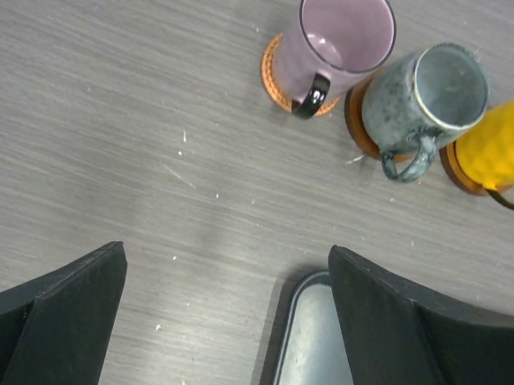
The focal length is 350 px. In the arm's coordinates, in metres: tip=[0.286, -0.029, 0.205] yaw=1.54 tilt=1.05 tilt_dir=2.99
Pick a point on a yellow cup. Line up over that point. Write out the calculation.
Yellow cup: at (481, 154)
Spot straight below the gripper: (184, 258)
Error right in the picture: about 0.301 m
Error up in the picture: about 0.112 m
Picture right, in the arm's axes = (cos(yaw), sin(yaw)) = (cos(1.54), sin(1.54)) = (0.031, 1.000)
Picture up, in the arm's axes = (-sin(yaw), cos(yaw)) = (-1.000, 0.031)
Move = error right * picture right + error up * picture up = 0.301 * (0.031, 1.000) + 0.112 * (-1.000, 0.031) = (-0.103, 0.304) m
New position = tip + move = (0.286, -0.029) + (-0.103, 0.304) = (0.183, 0.275) m
Length of the move = sqrt((-0.103)^2 + 0.304^2) = 0.321 m
Lined up before moving (within 0.02 m)? 0.321 >= 0.02, so no
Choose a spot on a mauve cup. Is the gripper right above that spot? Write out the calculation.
Mauve cup: at (340, 37)
Spot straight below the gripper: (184, 258)
Error right in the picture: about 0.148 m
Error up in the picture: about 0.229 m
Picture right, in the arm's axes = (cos(yaw), sin(yaw)) = (cos(1.54), sin(1.54)) = (0.031, 1.000)
Picture up, in the arm's axes = (-sin(yaw), cos(yaw)) = (-1.000, 0.031)
Move = error right * picture right + error up * picture up = 0.148 * (0.031, 1.000) + 0.229 * (-1.000, 0.031) = (-0.224, 0.155) m
New position = tip + move = (0.286, -0.029) + (-0.224, 0.155) = (0.062, 0.126) m
Length of the move = sqrt((-0.224)^2 + 0.155^2) = 0.272 m
Lined up (within 0.02 m)? 0.272 >= 0.02, so no
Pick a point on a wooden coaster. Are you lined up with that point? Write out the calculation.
Wooden coaster: at (279, 98)
Spot straight below the gripper: (184, 258)
Error right in the picture: about 0.090 m
Error up in the picture: about 0.166 m
Picture right, in the arm's axes = (cos(yaw), sin(yaw)) = (cos(1.54), sin(1.54)) = (0.031, 1.000)
Picture up, in the arm's axes = (-sin(yaw), cos(yaw)) = (-1.000, 0.031)
Move = error right * picture right + error up * picture up = 0.090 * (0.031, 1.000) + 0.166 * (-1.000, 0.031) = (-0.163, 0.095) m
New position = tip + move = (0.286, -0.029) + (-0.163, 0.095) = (0.123, 0.066) m
Length of the move = sqrt((-0.163)^2 + 0.095^2) = 0.189 m
Lined up (within 0.02 m)? 0.189 >= 0.02, so no
